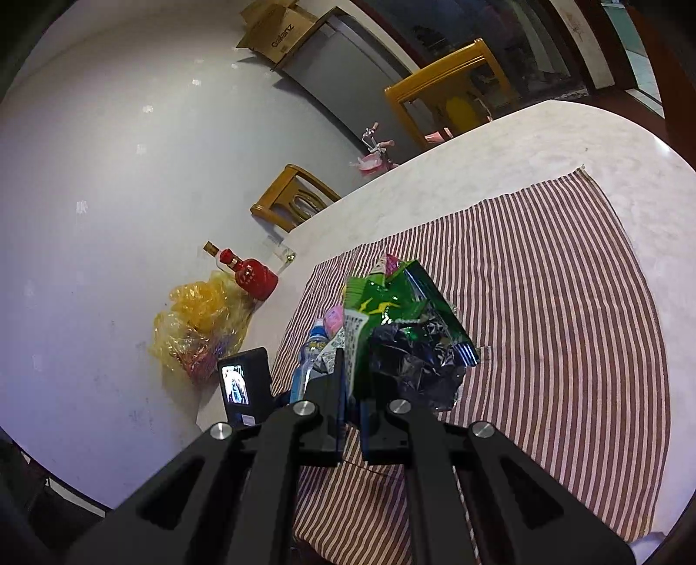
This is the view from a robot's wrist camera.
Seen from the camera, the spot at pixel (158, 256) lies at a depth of 32 inches.
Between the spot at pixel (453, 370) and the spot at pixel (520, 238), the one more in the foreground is the spot at pixel (453, 370).
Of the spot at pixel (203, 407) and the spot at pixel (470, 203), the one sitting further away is the spot at pixel (203, 407).
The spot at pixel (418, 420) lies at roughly 3 inches from the camera.
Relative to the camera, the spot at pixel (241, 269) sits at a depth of 30 inches.
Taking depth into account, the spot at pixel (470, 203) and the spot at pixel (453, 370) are 14 inches apart.
